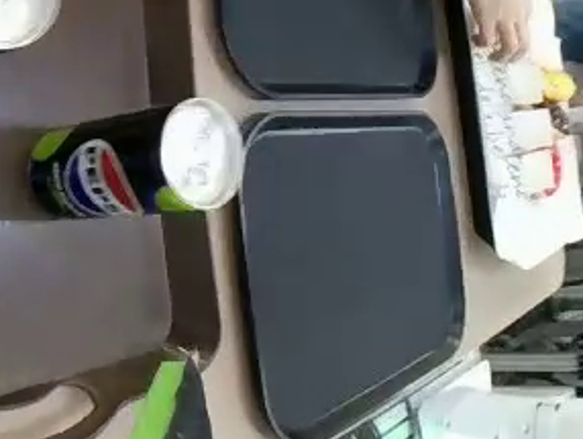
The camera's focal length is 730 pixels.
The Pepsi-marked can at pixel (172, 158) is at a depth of 31.3 cm.
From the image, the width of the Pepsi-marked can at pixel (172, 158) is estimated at 4.6 cm.
